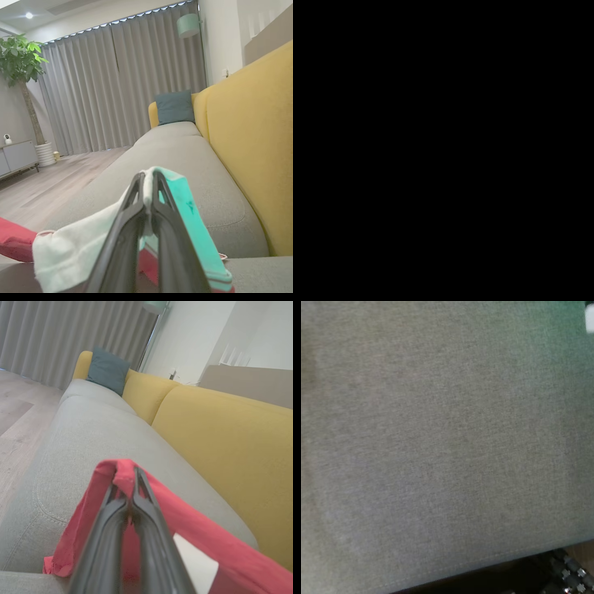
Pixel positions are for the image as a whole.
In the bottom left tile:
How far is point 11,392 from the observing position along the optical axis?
191.2 cm

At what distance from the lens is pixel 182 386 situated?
1.315m

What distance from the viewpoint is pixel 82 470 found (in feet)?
1.312

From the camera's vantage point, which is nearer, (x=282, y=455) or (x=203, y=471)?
(x=282, y=455)

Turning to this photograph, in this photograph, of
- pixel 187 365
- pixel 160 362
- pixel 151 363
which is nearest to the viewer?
pixel 187 365

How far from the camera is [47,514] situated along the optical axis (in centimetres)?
29.1

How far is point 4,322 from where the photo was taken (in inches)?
102.25

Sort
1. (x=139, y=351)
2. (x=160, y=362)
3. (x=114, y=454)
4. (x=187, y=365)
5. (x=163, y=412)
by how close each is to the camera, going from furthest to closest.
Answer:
(x=139, y=351) > (x=160, y=362) > (x=187, y=365) > (x=163, y=412) > (x=114, y=454)

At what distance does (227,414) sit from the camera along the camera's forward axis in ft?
2.678

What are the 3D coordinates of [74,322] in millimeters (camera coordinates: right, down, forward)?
(-1051, -1842, 2880)

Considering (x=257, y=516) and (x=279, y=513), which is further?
(x=257, y=516)

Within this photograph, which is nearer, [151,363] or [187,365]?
[187,365]

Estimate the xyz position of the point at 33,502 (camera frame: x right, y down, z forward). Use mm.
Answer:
(-185, 90, 307)

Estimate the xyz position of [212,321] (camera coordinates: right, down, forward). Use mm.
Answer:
(553, -1065, 1761)

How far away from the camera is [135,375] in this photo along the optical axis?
7.414 feet

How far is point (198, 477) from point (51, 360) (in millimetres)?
3134

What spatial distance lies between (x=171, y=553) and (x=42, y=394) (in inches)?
106.98

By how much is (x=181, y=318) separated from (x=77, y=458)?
2537 mm

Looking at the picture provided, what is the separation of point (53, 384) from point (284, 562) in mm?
3420

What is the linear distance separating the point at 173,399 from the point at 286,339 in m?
0.874

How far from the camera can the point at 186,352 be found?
202.2 centimetres

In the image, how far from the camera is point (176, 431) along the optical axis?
110.2 cm

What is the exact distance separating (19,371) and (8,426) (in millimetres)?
2197
